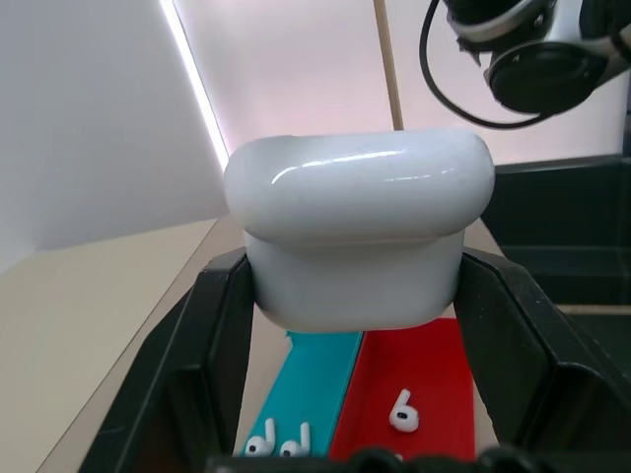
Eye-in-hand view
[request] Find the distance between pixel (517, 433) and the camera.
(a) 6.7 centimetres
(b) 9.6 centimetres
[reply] (a)
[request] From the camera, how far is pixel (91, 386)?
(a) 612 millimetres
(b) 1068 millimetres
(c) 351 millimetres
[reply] (c)
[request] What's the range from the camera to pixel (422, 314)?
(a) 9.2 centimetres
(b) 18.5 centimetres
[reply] (a)
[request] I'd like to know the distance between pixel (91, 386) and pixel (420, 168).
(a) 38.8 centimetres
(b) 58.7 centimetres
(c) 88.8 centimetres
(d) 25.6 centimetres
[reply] (a)
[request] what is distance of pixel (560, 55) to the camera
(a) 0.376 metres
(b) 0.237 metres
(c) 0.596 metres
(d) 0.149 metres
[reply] (b)
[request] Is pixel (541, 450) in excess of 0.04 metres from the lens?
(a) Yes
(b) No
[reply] (a)
